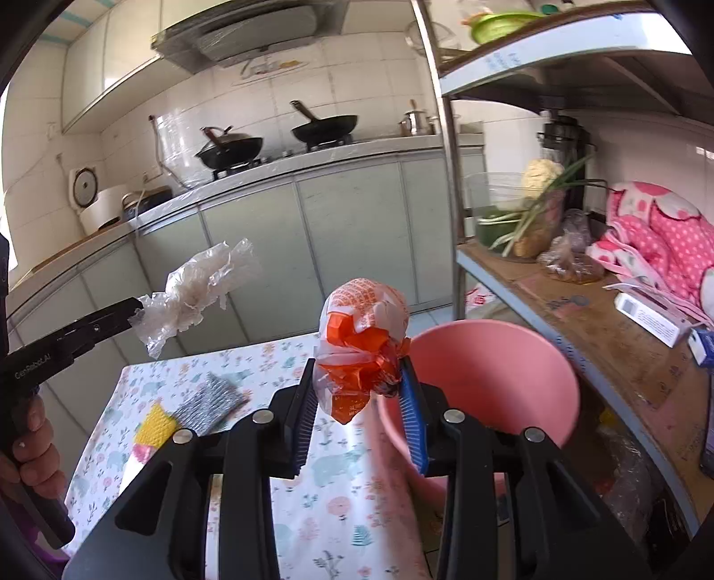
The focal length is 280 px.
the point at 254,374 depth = 38.5 cm
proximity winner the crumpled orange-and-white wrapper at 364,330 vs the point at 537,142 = The crumpled orange-and-white wrapper at 364,330
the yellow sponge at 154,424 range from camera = 27.4 cm
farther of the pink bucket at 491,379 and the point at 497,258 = The point at 497,258
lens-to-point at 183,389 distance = 36.8 cm
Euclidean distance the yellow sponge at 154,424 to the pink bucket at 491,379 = 49.1 cm
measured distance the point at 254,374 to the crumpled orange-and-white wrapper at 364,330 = 33.8 cm
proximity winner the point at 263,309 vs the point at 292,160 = The point at 292,160
